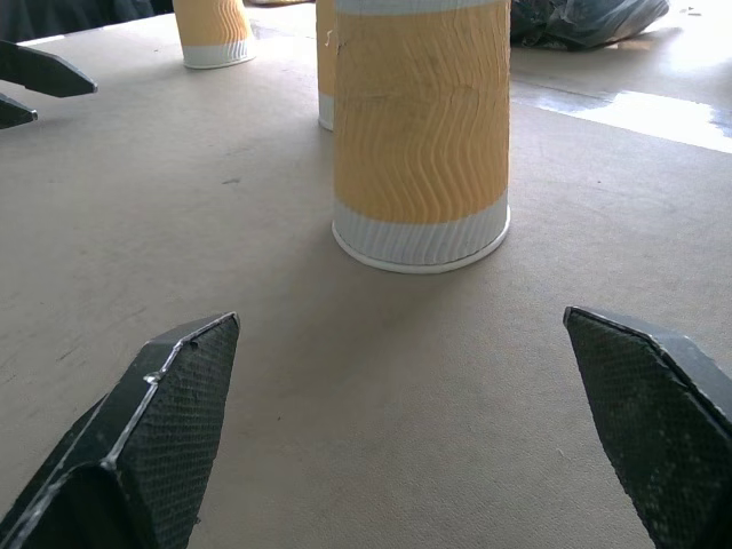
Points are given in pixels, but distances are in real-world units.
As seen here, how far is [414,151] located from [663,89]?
0.229 m

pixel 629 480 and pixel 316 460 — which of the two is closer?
pixel 629 480

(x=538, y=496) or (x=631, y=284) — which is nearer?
(x=538, y=496)

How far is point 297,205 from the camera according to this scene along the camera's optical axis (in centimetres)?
21.2

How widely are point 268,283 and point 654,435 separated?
0.129 meters

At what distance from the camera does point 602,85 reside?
296mm

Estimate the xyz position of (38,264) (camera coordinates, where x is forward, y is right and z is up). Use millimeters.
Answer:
(194, -141, 6)

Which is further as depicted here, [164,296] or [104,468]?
[164,296]

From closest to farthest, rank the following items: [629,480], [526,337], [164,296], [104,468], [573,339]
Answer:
1. [104,468]
2. [629,480]
3. [573,339]
4. [526,337]
5. [164,296]

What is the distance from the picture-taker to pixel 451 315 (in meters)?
0.148

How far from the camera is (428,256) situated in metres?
0.168

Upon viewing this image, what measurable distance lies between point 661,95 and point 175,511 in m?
0.331

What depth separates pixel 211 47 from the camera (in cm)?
38.9

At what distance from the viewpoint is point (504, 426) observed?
0.381 ft

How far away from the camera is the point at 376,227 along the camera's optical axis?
0.172 metres

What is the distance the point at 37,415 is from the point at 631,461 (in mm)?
153

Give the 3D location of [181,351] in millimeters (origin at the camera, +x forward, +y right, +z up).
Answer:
(74, -30, -12)

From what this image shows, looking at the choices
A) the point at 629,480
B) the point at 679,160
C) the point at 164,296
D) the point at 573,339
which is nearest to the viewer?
the point at 629,480

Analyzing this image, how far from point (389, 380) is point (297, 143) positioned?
0.591 ft

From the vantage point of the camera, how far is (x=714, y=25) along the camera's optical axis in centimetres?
37.7

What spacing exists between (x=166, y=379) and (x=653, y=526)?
0.261 ft

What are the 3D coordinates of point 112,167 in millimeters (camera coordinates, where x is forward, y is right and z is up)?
(263, -147, 65)

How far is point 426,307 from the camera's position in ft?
0.497
